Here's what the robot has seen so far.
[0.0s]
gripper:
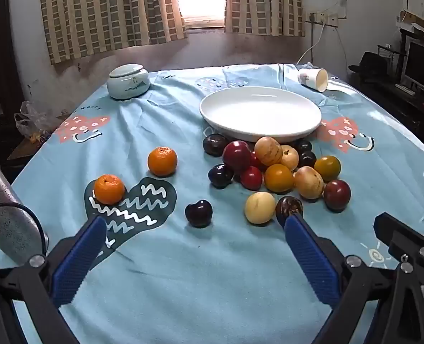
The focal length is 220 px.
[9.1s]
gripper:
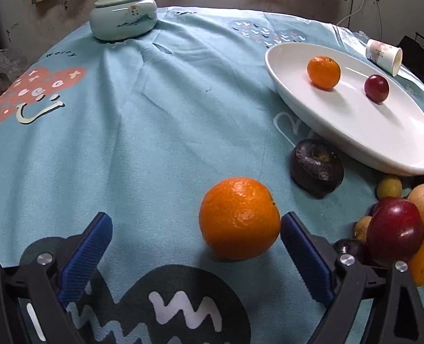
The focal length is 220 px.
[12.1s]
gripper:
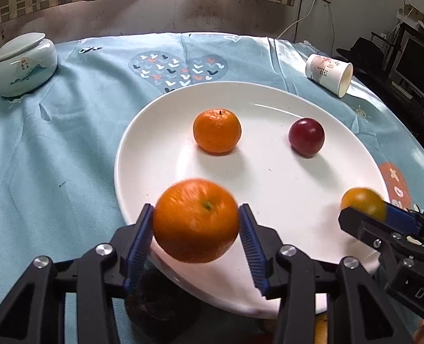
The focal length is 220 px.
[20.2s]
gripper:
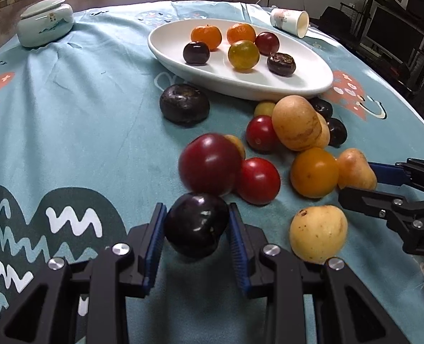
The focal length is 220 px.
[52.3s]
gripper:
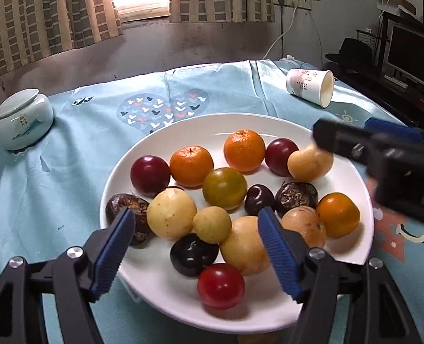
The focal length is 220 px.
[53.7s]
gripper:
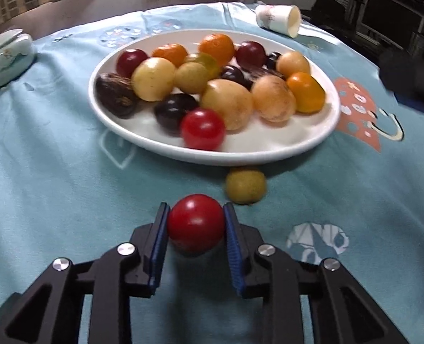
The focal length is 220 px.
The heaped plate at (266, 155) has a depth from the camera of 13cm.
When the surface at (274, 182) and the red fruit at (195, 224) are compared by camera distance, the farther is the surface at (274, 182).
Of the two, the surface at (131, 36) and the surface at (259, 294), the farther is the surface at (131, 36).
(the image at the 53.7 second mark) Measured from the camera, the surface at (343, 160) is 18cm away.
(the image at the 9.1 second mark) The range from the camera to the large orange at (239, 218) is 10cm.
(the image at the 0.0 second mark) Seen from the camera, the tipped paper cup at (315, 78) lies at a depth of 55cm.
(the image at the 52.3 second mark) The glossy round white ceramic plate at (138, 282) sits 13cm from the camera.
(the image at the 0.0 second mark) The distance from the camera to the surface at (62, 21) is 83cm.
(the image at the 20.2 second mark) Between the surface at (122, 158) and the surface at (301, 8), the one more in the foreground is the surface at (122, 158).
